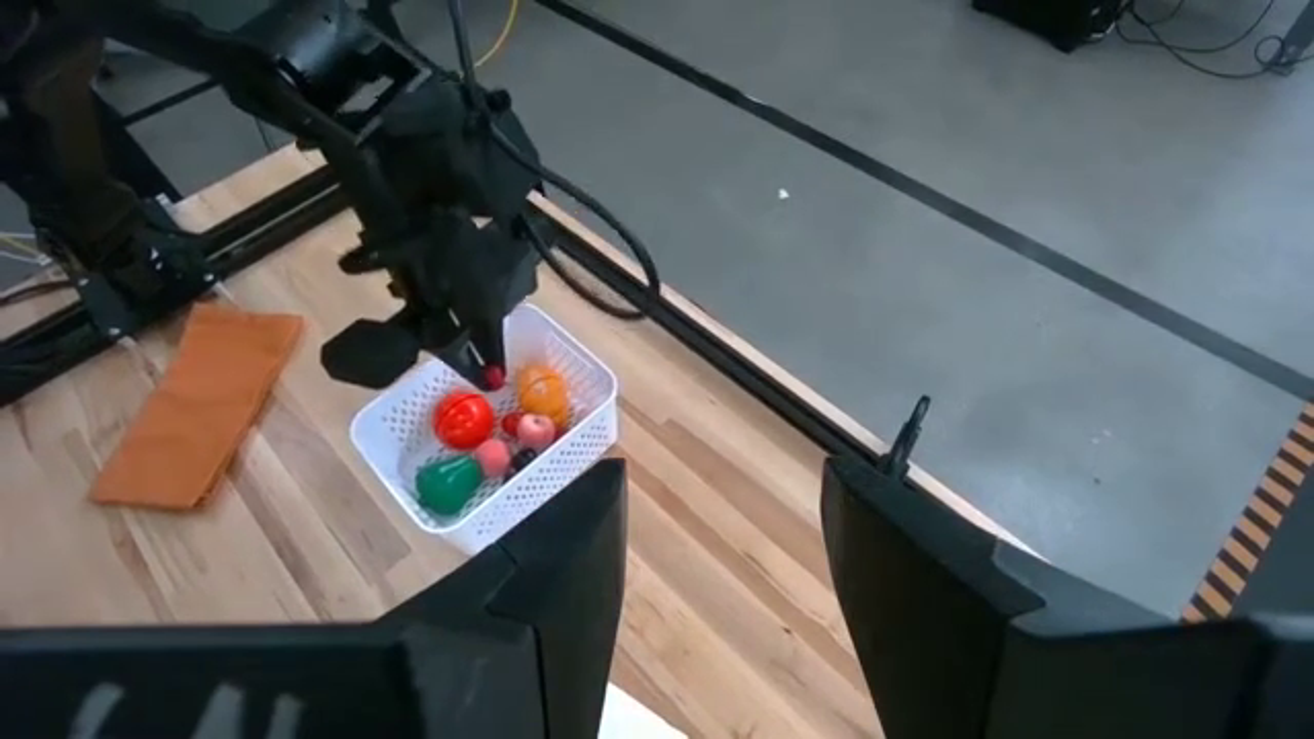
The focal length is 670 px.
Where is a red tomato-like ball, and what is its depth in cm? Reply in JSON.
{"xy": [462, 413], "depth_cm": 59.7}
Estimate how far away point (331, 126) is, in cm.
36.8
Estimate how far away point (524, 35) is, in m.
2.739
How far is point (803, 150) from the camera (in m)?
2.224
